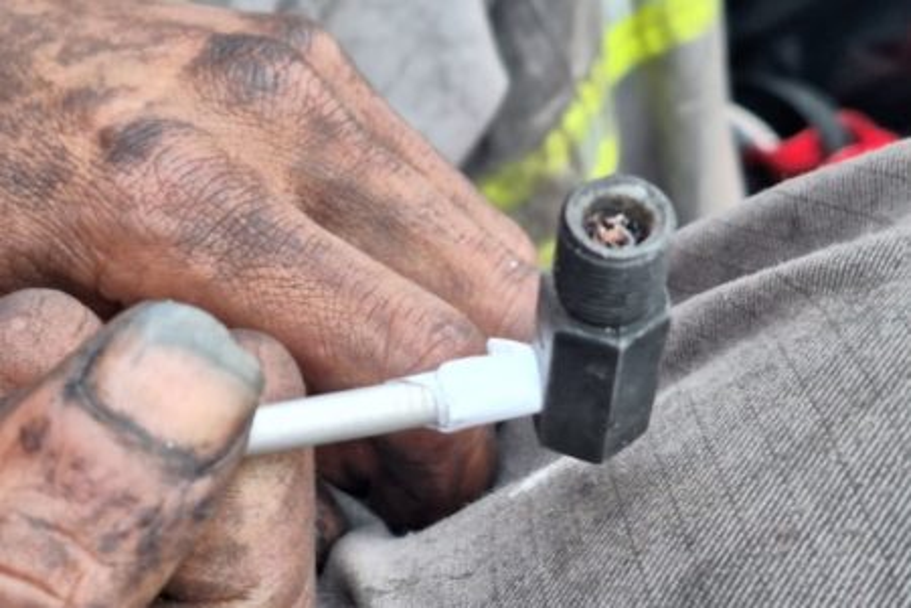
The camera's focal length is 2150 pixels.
> Would a 3.9 cm slot accommodate the hexagonal metal nut at (596, 380) widthwise?
yep
> Would a 2 cm slot accommodate the white plastic tube at (409, 402) widthwise?
yep
> Would a 4 cm slot accommodate the gray metal fitting at (604, 317) widthwise?
yep
> Would a 3 cm slot accommodate the threaded metal coupling at (614, 252) widthwise?
yep
> How long is the gray metal fitting at (604, 317), measured along its longest visible side? No need to be exact.
4 cm
